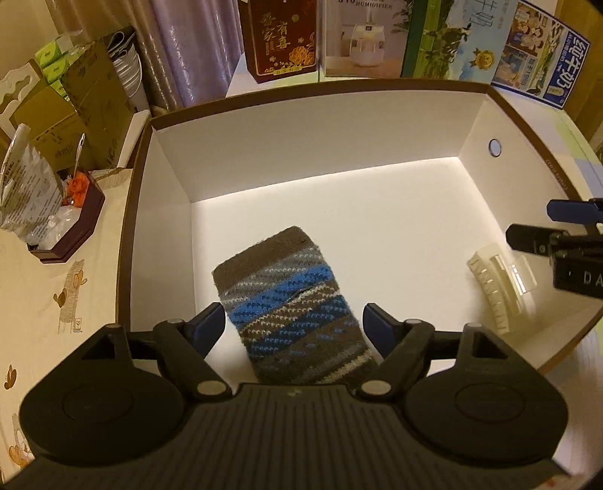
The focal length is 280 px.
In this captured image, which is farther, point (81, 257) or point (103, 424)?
point (81, 257)

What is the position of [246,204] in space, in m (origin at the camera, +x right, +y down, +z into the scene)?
(-0.050, -0.036, 0.284)

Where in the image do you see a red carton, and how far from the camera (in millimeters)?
[280, 41], 348 millimeters

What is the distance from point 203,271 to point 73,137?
2.556 feet

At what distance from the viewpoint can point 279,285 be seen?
21.3 centimetres

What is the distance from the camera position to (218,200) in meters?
0.288

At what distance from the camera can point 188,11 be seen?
90.2cm

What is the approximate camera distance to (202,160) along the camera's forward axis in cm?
24.0

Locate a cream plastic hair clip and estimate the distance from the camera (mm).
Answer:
(497, 280), 203 mm

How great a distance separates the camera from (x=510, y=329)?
7.45 inches

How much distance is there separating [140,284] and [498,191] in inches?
13.51

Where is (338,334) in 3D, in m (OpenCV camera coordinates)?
(0.032, 0.070, 0.198)

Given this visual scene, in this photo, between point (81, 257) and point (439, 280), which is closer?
point (439, 280)

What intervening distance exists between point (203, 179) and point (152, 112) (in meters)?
1.325

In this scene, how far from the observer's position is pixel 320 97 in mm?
208

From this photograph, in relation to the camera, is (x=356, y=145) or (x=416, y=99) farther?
(x=356, y=145)

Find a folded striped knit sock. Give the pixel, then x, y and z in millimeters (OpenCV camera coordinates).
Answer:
(290,305), at (-3, 49, 207)

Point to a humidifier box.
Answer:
(361, 37)

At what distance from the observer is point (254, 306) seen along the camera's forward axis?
20.7cm

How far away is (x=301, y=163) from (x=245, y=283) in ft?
0.436

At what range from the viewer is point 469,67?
360 millimetres
